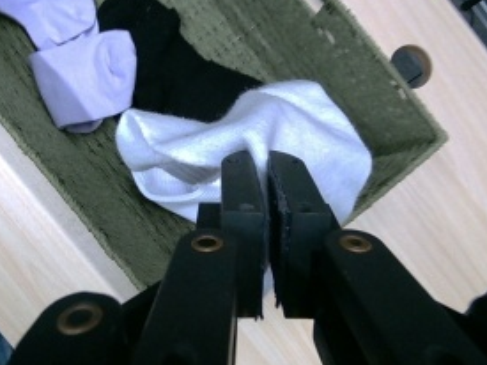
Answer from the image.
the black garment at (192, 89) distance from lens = 15 inches
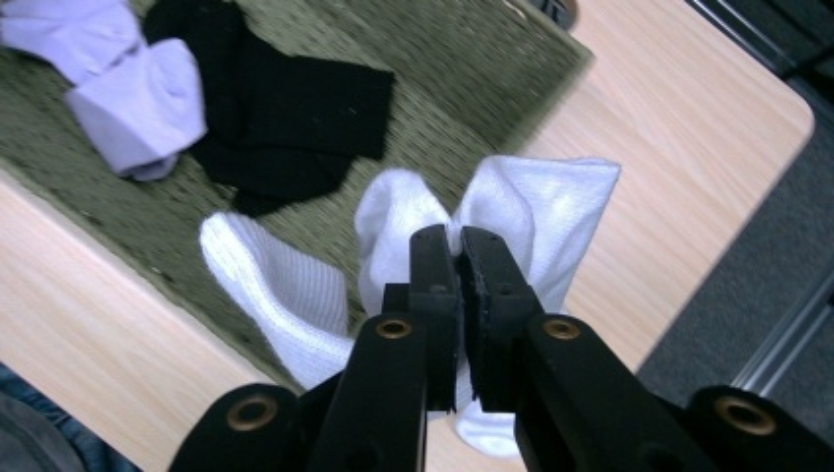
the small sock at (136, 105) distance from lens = 13 inches
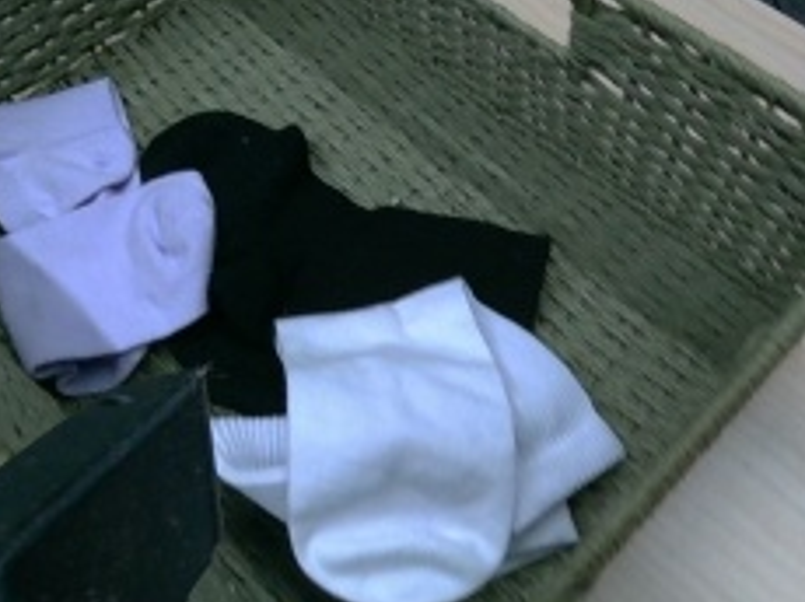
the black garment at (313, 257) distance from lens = 14 inches
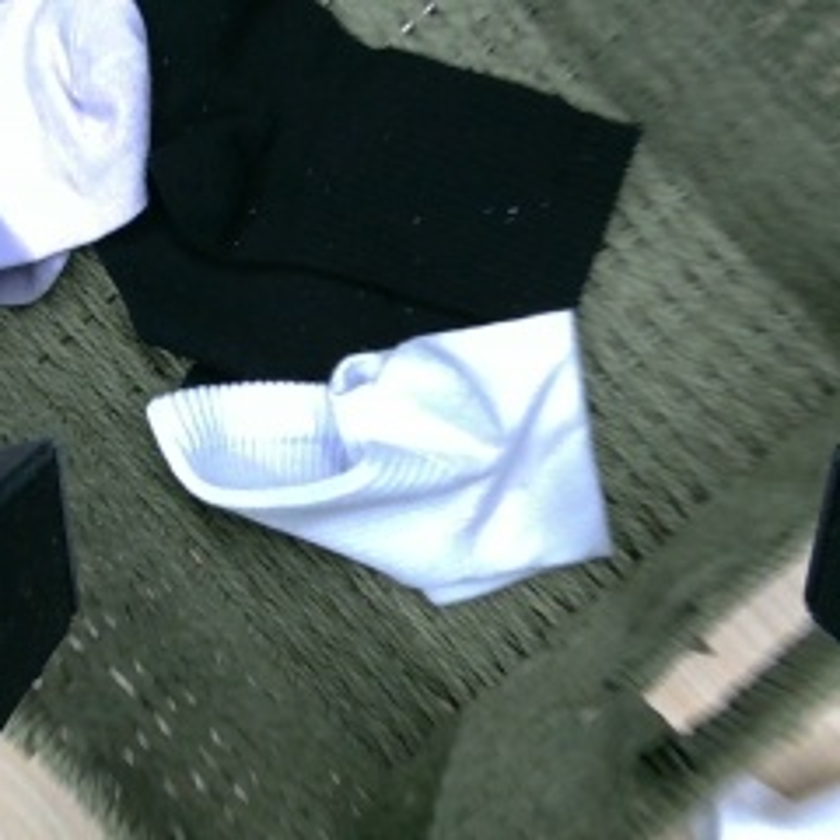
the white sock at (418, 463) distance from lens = 8 inches
